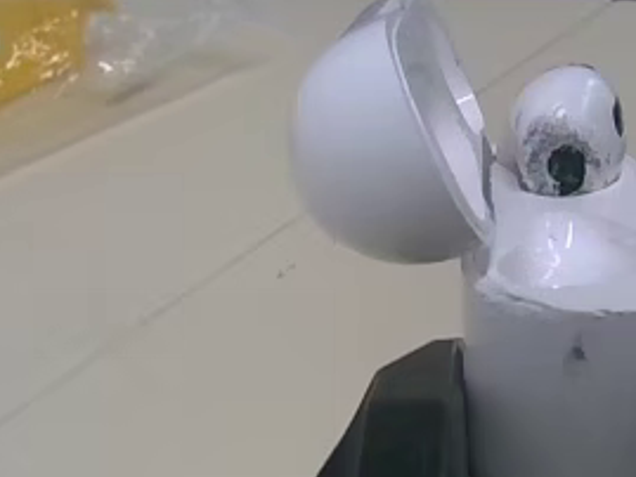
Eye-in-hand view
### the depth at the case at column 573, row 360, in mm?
Around 73 mm

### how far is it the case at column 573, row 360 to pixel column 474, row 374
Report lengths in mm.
Around 11 mm

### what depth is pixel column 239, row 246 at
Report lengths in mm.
Around 369 mm

